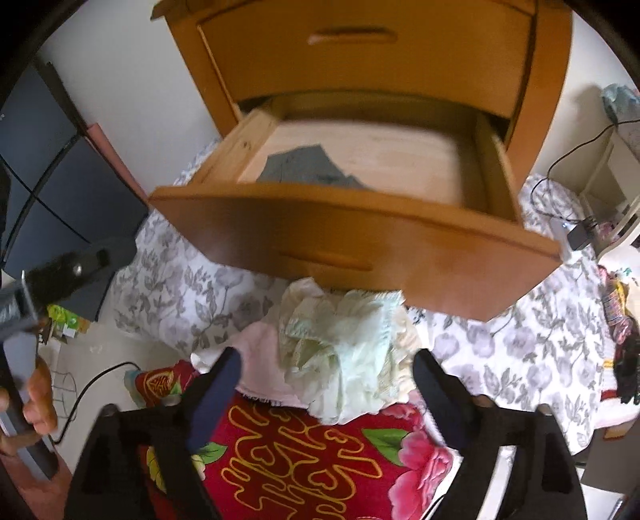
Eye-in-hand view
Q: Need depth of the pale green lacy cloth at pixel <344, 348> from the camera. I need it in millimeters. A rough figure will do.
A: 193 mm
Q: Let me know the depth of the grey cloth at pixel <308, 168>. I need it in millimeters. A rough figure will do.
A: 273 mm
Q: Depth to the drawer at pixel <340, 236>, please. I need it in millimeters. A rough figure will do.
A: 179 mm
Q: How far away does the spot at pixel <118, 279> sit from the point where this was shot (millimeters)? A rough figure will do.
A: 526 mm
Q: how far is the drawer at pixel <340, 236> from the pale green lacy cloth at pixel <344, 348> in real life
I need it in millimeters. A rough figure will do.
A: 88 mm
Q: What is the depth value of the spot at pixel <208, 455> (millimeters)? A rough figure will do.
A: 160 mm
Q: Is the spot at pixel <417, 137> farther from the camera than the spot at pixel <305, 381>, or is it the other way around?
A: the spot at pixel <417, 137>
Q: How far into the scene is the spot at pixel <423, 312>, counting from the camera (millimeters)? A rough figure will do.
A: 366 mm
